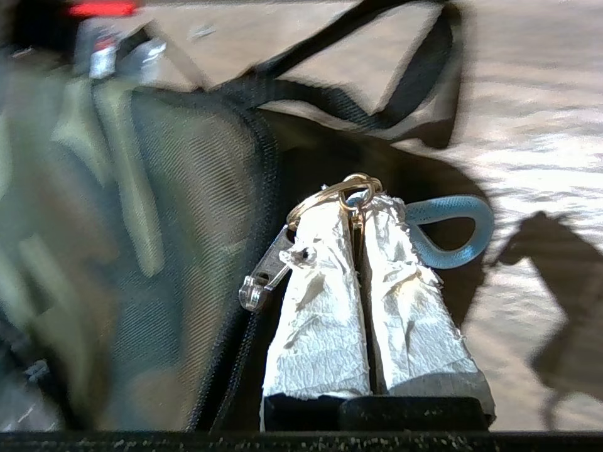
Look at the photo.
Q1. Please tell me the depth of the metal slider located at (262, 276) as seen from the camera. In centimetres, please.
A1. I'd say 13.8 centimetres.

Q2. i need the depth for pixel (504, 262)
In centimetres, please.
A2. I'd estimate 23.9 centimetres.

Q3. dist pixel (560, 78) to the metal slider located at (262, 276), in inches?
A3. Close to 8.1 inches.

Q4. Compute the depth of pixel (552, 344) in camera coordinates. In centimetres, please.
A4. 22.2 centimetres or so.

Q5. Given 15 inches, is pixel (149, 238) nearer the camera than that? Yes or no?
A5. yes

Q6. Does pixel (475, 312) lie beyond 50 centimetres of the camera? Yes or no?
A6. no

